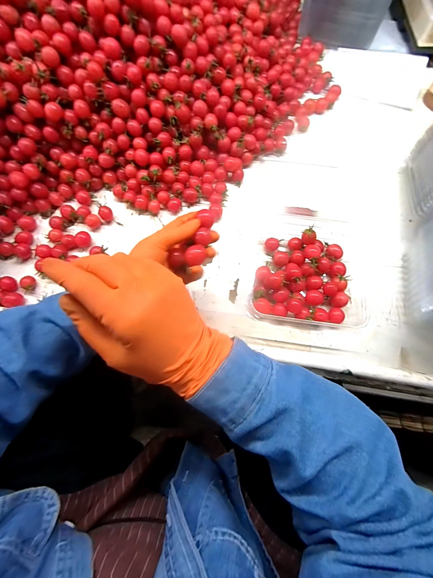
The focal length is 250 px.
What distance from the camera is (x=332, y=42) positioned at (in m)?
0.599

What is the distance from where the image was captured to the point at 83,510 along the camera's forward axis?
1.076 ft

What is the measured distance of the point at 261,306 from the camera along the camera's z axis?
38.3 centimetres

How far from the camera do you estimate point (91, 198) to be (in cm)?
45.5

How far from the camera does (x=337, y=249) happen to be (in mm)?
414

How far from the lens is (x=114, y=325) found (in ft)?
0.546

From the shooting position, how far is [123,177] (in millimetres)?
465

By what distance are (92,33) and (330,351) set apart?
2.013ft

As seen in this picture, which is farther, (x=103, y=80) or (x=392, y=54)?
(x=392, y=54)

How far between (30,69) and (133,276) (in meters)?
0.424

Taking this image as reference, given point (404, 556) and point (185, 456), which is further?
point (185, 456)

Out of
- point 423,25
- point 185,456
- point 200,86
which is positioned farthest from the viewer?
point 423,25

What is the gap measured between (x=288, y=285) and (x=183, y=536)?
31.5 centimetres

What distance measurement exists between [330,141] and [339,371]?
456 mm

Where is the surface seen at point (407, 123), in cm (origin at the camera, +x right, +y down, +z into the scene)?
(39.6, -34.3, 51.5)

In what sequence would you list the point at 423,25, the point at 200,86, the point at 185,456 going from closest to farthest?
1. the point at 185,456
2. the point at 200,86
3. the point at 423,25

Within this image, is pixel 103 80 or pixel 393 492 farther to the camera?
pixel 103 80

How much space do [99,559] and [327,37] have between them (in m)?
0.985

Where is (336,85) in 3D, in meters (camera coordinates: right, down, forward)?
(0.259, -0.440, 0.539)

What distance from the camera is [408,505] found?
6.84 inches

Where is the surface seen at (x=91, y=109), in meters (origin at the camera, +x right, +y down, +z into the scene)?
(-0.210, -0.299, 0.415)

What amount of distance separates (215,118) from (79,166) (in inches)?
10.22

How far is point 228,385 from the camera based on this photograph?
0.642ft
